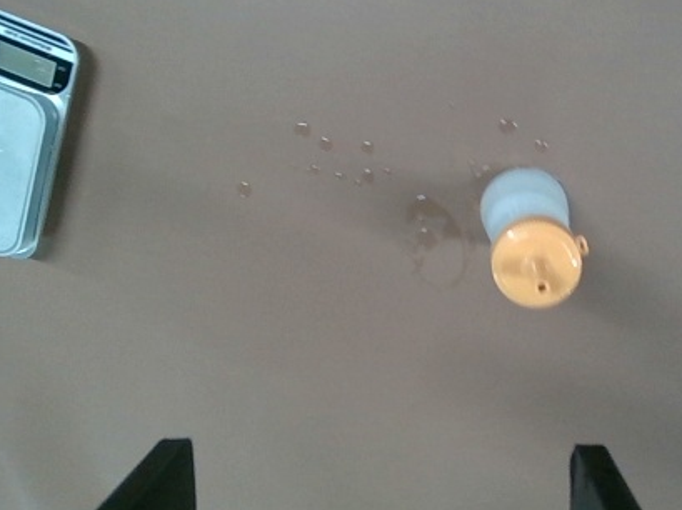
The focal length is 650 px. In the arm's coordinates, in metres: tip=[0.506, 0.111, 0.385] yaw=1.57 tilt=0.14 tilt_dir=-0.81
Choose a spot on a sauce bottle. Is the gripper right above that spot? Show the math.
Sauce bottle: at (532, 232)
Where the gripper would land: (458, 198)
Offset right in the picture ~ 0.051 m
Offset up in the picture ~ 0.007 m, ignoring height (the point only appears below the landing spot because of the viewpoint)
Picture right, in the arm's axes = (cos(yaw), sin(yaw)) = (cos(1.57), sin(1.57)) = (0.001, 1.000)
Picture up, in the arm's axes = (-sin(yaw), cos(yaw)) = (-1.000, 0.001)
Move = offset right * picture right + offset up * picture up = 0.051 * (0.001, 1.000) + 0.007 * (-1.000, 0.001) = (-0.007, 0.051) m
New position = tip + move = (0.506, 0.111) + (-0.007, 0.051) = (0.499, 0.162) m
Distance to move = sqrt((-0.007)**2 + 0.051**2) = 0.051 m
Lined up (within 0.02 m)? 0.051 >= 0.02, so no
